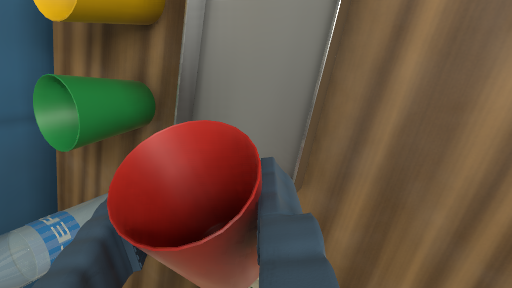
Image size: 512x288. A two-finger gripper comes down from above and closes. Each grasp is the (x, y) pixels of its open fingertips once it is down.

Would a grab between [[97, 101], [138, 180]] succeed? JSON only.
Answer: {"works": false, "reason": "slips"}

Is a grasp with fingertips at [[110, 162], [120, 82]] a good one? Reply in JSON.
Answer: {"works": false, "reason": "slips"}

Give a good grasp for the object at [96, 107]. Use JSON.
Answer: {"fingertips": [[75, 65], [95, 152]]}

